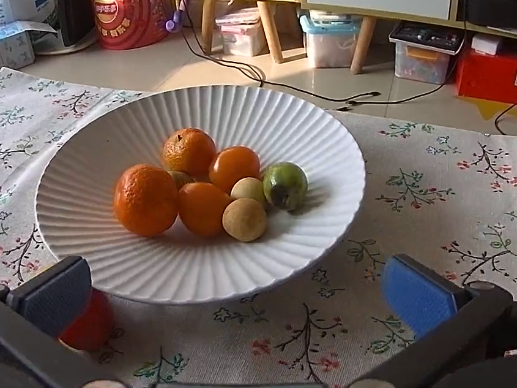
<question>Would the orange fruit near (143,205) have to shift right in the image to move horizontally toward the green fruit near (286,182)?</question>
<answer>Yes</answer>
<question>If this image were shown on a transparent display and viewed from its front, is the orange fruit near (143,205) to the left or right of the green fruit near (286,182)?</question>
<answer>Left</answer>
